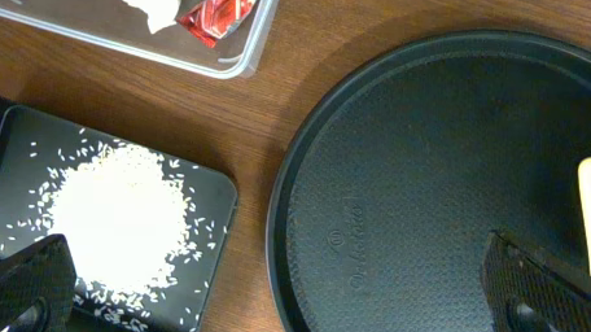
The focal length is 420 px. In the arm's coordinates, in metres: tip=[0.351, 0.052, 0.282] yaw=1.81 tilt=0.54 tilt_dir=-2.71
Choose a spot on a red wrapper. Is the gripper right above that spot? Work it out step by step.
Red wrapper: pixel (215, 18)
Spot straight below the gripper: (317, 168)
Offset right in the picture ≈ -0.090 m
Offset up in the picture ≈ 0.132 m
Picture right, in the arm's axes = (cos(yaw), sin(yaw)) = (cos(1.81), sin(1.81)) = (-0.237, 0.972)
Picture up, in the arm's axes = (-sin(yaw), cos(yaw)) = (-0.972, -0.237)
Move = offset right × picture right + offset up × picture up = -0.090 × (-0.237, 0.972) + 0.132 × (-0.972, -0.237) = (-0.107, -0.119) m
New position = tip + move = (0.351, 0.052) + (-0.107, -0.119) = (0.244, -0.067) m
Length of the move = √((-0.107)² + (-0.119)²) = 0.160 m
Lined up (within 0.02 m)? 0.160 ≥ 0.02, so no
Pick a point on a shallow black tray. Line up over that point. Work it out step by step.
Shallow black tray: pixel (440, 148)
Spot straight below the gripper: (317, 168)
Offset right in the picture ≈ 0.108 m
Offset up in the picture ≈ 0.019 m
Picture right, in the arm's axes = (cos(yaw), sin(yaw)) = (cos(1.81), sin(1.81)) = (-0.237, 0.972)
Picture up, in the arm's axes = (-sin(yaw), cos(yaw)) = (-0.972, -0.237)
Move = offset right × picture right + offset up × picture up = 0.108 × (-0.237, 0.972) + 0.019 × (-0.972, -0.237) = (-0.044, 0.100) m
New position = tip + move = (0.351, 0.052) + (-0.044, 0.100) = (0.307, 0.152) m
Length of the move = √((-0.044)² + 0.100²) = 0.109 m
Already lined up (within 0.02 m)? 0.109 ≥ 0.02, so no
